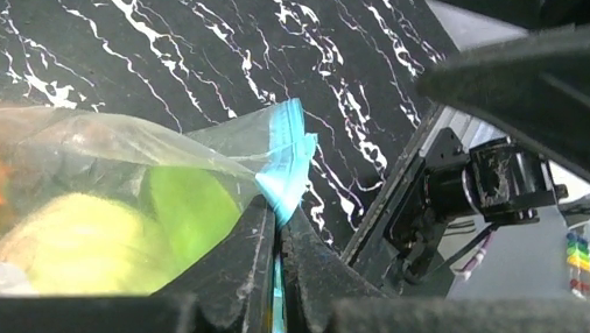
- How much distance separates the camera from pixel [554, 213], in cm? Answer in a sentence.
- The estimated depth of pixel [554, 213] from the camera is 79.6 centimetres.
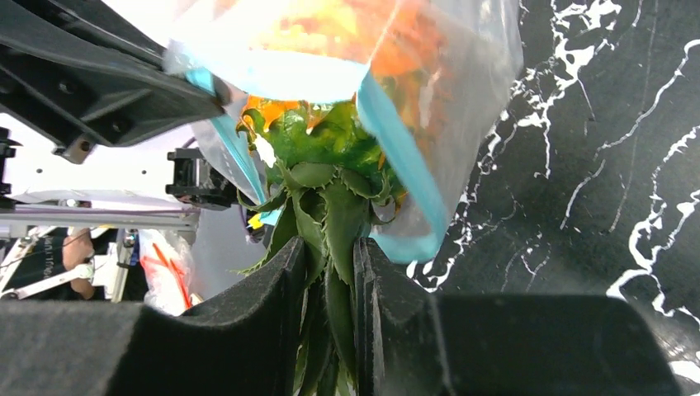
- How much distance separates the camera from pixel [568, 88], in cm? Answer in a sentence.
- The estimated depth of pixel [568, 88] from the camera is 26.0 centimetres.
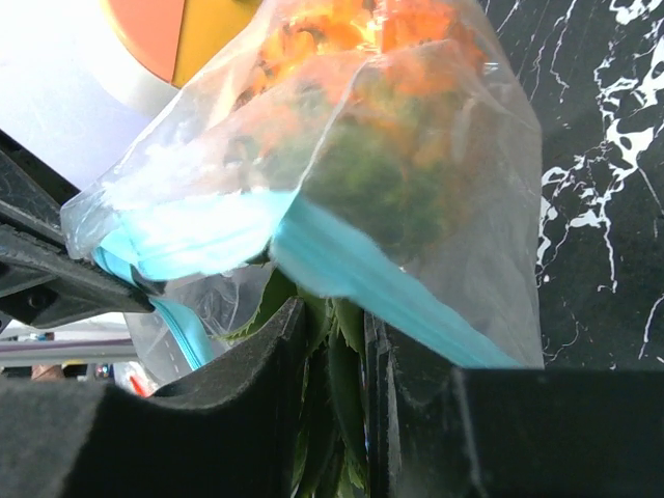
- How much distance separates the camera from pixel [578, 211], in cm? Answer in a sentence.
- The estimated depth of pixel [578, 211] from the camera is 27.4 centimetres.
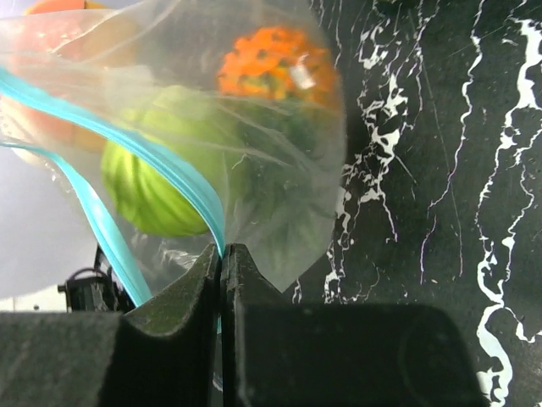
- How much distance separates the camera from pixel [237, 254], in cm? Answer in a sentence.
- The estimated depth of pixel [237, 254] from the camera is 12.2 centimetres.
